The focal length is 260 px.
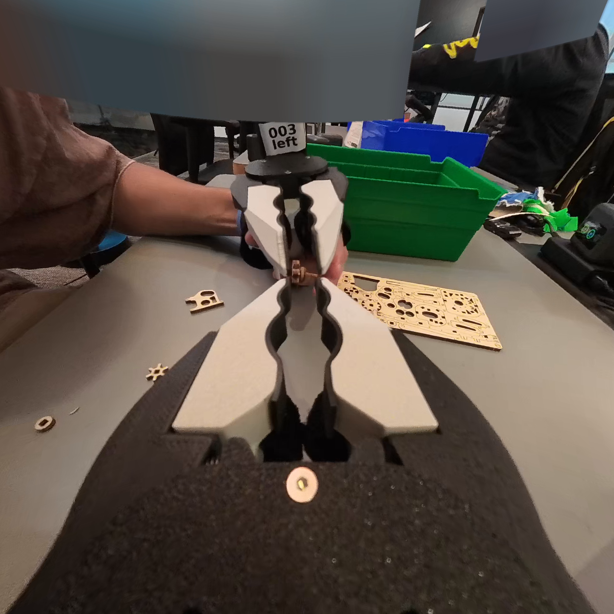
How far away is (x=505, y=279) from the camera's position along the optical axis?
1.144 feet

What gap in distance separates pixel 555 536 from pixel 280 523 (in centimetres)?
19.3

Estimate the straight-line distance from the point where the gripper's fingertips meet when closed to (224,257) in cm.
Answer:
22.5

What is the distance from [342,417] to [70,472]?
178mm

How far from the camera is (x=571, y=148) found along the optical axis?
880 millimetres

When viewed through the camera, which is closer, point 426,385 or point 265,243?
point 426,385

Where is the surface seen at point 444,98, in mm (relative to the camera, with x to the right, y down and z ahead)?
(1830, -2790, 3439)

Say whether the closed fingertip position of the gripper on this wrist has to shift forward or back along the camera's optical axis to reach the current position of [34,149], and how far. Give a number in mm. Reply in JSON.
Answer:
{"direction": "forward", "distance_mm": 82}

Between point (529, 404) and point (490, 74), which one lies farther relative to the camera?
point (490, 74)

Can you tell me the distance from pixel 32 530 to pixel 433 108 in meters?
4.178

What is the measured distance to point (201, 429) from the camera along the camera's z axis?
0.063 m

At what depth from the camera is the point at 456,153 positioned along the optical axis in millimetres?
699

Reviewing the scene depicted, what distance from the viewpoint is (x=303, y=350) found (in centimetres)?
23.0

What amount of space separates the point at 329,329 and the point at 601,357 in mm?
315

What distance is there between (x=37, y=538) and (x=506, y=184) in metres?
1.008

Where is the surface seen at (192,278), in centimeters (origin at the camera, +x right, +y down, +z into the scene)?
(-13.4, -3.3, 30.1)

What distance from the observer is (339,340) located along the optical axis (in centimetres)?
9.2

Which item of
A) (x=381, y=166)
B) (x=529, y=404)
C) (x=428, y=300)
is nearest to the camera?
(x=529, y=404)

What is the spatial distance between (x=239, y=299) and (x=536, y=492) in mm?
273

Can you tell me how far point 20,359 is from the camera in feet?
0.662

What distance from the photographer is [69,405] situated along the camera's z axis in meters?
0.177

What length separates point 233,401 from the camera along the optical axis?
0.070m

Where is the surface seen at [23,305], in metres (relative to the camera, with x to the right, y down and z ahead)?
(-0.289, -0.001, 0.263)

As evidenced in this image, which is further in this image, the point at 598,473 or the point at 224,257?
the point at 224,257

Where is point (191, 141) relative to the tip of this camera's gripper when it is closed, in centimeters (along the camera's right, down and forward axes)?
(-42.2, -59.3, 79.2)

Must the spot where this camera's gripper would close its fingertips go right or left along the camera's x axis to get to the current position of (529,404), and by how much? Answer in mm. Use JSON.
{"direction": "right", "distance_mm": 177}

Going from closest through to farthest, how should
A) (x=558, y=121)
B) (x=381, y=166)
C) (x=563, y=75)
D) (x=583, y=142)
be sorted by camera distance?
(x=381, y=166) < (x=563, y=75) < (x=558, y=121) < (x=583, y=142)
